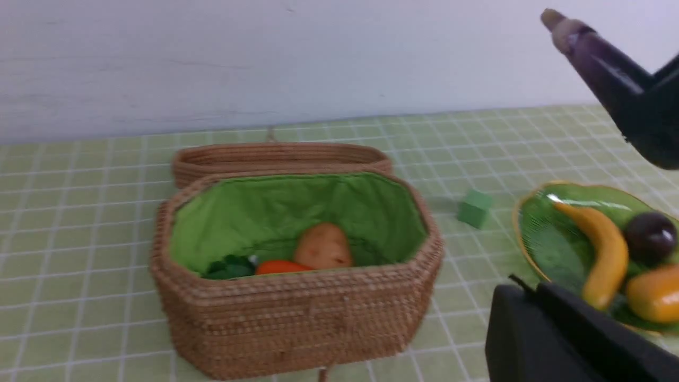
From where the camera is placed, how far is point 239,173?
19.87 inches

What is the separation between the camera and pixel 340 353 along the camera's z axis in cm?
47.1

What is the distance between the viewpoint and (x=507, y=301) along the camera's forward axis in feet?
0.35

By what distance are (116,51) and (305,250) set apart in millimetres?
411

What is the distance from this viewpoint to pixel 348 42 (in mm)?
724

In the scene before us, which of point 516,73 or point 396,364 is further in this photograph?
point 516,73

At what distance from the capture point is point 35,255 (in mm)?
551

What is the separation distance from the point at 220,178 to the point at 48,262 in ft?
0.76

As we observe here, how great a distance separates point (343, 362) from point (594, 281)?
0.941 feet

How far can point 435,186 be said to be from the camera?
2.273ft

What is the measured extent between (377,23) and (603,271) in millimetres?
453

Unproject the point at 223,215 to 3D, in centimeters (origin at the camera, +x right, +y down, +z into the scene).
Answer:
(-12.9, 2.0, 51.6)

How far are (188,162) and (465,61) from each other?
46.9 cm

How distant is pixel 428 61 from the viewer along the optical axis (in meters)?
0.77

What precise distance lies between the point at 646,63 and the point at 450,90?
37.4cm

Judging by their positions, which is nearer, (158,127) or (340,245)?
(340,245)

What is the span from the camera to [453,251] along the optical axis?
23.69 inches

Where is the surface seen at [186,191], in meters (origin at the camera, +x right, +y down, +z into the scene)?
(-0.156, -0.006, 0.478)

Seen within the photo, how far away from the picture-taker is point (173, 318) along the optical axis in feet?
1.34

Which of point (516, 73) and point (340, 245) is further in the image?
point (516, 73)

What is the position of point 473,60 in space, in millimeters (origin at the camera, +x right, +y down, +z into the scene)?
(214, -224, 787)
